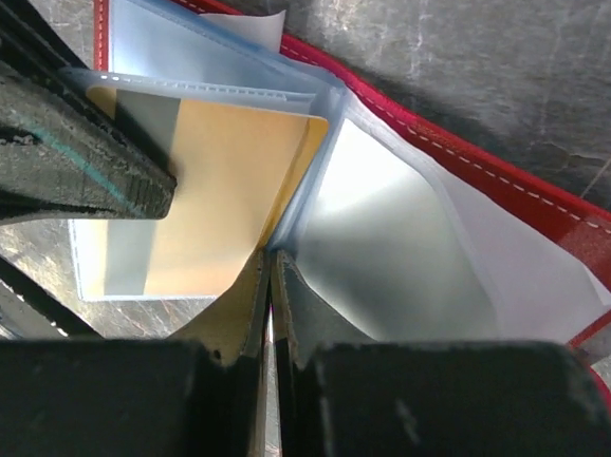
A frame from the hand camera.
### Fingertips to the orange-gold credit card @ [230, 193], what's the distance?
Close to 35mm.

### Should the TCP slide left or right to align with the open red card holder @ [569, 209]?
Should be right.

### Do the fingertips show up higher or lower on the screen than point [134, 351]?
In the photo, the fingertips appear higher than point [134, 351].

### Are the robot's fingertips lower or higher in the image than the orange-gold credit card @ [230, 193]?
In the image, the robot's fingertips appear lower than the orange-gold credit card @ [230, 193].

